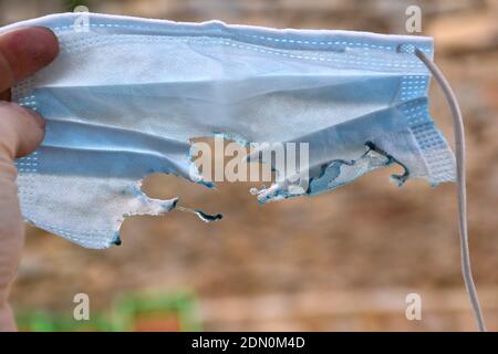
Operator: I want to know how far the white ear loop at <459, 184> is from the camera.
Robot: ~25.0in
